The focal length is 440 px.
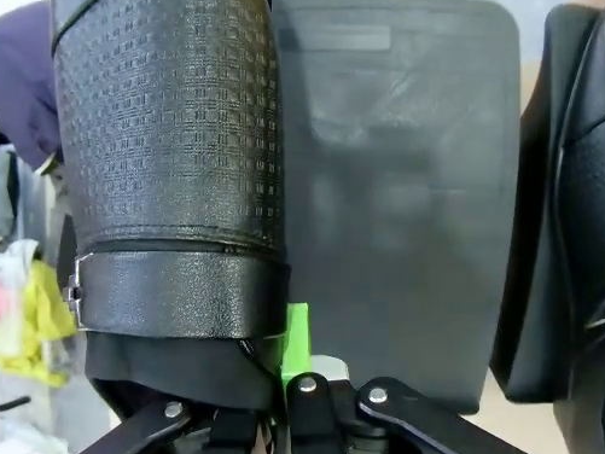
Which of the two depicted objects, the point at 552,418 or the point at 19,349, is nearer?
the point at 552,418

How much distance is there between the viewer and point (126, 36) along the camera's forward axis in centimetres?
10.2

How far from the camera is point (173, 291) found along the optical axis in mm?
101

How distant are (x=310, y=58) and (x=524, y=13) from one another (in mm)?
1124

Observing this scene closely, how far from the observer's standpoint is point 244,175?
0.110 m

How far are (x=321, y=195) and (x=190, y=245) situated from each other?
0.148 m

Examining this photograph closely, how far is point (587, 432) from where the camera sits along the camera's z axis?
6.99 inches

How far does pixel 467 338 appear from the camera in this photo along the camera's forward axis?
0.807 ft

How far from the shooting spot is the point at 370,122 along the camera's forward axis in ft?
0.762

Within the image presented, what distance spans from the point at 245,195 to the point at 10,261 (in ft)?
4.847

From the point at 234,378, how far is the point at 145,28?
9.2cm

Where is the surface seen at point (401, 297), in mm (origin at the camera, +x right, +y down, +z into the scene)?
(58, 41, 248)

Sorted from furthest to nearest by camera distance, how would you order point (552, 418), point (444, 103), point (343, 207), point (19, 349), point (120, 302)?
point (19, 349)
point (552, 418)
point (343, 207)
point (444, 103)
point (120, 302)

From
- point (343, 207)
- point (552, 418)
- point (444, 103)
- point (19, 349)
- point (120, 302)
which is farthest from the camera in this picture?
point (19, 349)

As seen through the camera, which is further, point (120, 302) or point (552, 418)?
point (552, 418)

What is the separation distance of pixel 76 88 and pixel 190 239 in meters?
0.054

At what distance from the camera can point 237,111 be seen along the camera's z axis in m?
0.109

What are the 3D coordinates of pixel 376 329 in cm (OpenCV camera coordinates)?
(4.4, 6.1, 25.5)

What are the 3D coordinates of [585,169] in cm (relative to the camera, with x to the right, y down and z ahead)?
(14.7, -2.8, 19.4)

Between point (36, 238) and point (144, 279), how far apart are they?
149.3 centimetres

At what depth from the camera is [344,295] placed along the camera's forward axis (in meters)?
0.254

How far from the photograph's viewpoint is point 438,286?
243mm

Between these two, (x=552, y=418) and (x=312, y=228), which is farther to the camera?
(x=552, y=418)
